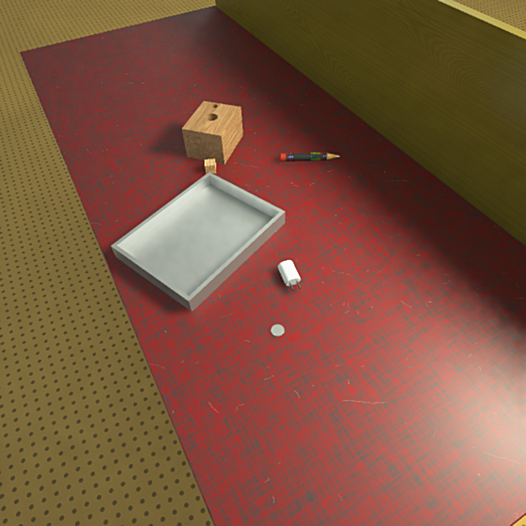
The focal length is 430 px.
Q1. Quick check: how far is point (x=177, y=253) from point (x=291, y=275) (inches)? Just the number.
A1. 9

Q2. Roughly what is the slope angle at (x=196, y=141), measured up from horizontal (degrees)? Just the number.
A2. 90

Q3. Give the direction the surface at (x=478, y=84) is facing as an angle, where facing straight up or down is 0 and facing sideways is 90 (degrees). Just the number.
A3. 90

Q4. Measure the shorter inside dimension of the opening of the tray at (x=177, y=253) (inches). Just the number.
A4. 7

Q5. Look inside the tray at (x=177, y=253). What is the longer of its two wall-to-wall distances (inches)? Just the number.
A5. 10

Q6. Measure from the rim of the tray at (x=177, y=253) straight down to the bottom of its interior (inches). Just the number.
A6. 1

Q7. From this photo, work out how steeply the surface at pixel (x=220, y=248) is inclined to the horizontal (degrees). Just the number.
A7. 0

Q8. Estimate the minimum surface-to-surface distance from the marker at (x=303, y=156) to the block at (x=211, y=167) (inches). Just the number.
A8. 6

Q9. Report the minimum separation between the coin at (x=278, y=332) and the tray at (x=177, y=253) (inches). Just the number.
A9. 5

